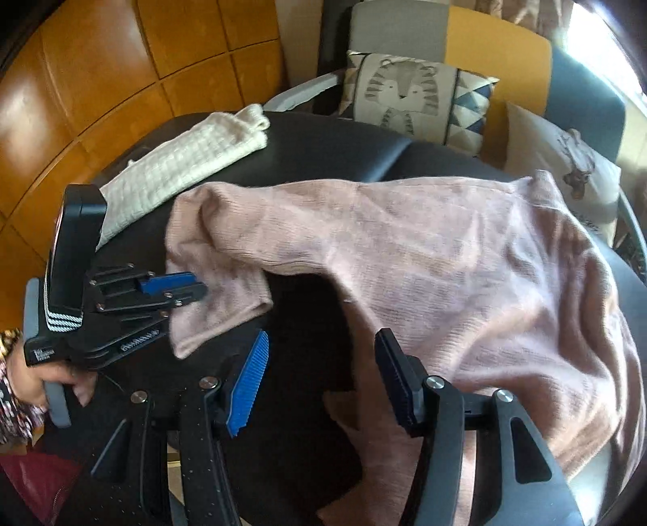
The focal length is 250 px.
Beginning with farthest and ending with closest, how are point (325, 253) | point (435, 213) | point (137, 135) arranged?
point (137, 135) > point (435, 213) > point (325, 253)

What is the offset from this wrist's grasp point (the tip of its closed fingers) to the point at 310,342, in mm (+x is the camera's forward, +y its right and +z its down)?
(65, -8, 23)

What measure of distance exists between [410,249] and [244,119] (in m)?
0.392

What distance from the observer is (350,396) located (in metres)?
0.154

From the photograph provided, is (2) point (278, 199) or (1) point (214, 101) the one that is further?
(1) point (214, 101)

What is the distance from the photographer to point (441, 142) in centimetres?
61.8

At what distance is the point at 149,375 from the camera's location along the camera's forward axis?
0.176 m

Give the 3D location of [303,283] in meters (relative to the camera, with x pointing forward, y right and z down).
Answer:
(0.225, -0.015, 0.013)

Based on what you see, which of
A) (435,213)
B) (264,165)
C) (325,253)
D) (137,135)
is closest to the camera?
(325,253)

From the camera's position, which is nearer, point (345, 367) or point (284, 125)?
point (345, 367)

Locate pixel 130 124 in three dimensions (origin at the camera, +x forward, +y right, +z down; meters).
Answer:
(0.594, -0.699, -0.533)

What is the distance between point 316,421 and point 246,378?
0.105m

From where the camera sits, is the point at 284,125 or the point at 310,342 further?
the point at 284,125

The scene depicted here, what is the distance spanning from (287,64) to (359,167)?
4.241 ft

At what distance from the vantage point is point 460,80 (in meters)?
0.481

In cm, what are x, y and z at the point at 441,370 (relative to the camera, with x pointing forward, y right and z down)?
(13.3, 7.6, 6.3)

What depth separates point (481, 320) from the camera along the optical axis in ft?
0.499

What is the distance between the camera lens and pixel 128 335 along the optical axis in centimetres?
13.0

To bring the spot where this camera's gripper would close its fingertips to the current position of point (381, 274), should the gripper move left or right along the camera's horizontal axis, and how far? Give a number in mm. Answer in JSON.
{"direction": "right", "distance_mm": 51}

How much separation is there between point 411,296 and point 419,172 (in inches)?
8.47

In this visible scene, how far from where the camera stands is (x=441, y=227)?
0.767 ft

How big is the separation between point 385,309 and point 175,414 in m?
0.163

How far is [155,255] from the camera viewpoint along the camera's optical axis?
0.915 ft

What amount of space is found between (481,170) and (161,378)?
497 mm

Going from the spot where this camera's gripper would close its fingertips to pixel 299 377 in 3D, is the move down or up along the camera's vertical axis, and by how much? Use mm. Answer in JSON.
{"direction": "down", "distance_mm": 47}

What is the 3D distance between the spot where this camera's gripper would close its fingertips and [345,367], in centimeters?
6.5

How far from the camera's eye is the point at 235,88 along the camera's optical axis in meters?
0.930
